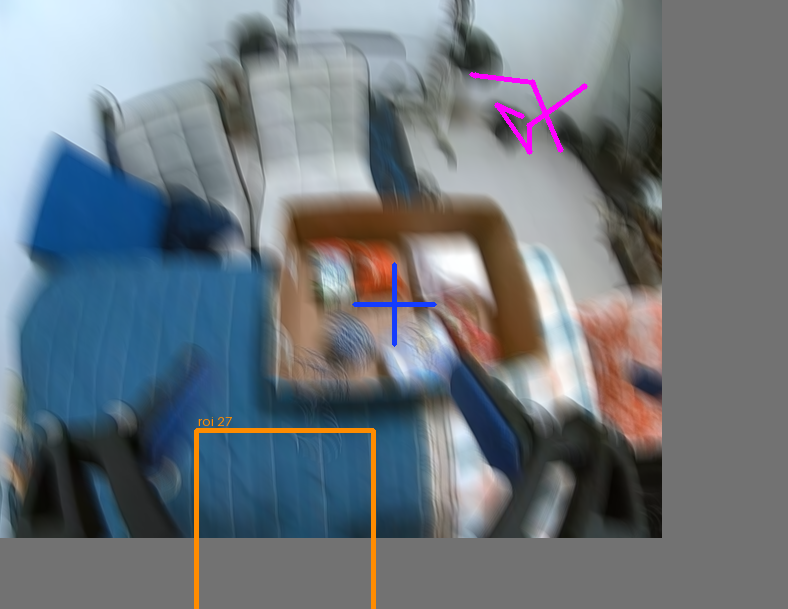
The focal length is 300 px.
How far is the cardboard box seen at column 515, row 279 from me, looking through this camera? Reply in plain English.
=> It's about 374 millimetres away.
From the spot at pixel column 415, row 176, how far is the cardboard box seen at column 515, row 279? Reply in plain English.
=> About 1269 millimetres.
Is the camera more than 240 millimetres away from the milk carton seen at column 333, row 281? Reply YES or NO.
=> YES.
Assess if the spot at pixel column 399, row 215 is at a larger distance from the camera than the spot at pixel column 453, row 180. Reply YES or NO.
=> NO.
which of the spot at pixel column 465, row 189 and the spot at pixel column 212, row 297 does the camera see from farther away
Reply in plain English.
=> I think the spot at pixel column 465, row 189.
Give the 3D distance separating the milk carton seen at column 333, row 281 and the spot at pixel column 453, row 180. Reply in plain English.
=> It comes to 1510 millimetres.
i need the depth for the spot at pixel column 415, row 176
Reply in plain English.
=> Close to 1518 millimetres.
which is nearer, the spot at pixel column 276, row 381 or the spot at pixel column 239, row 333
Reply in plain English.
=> The spot at pixel column 276, row 381 is in front.
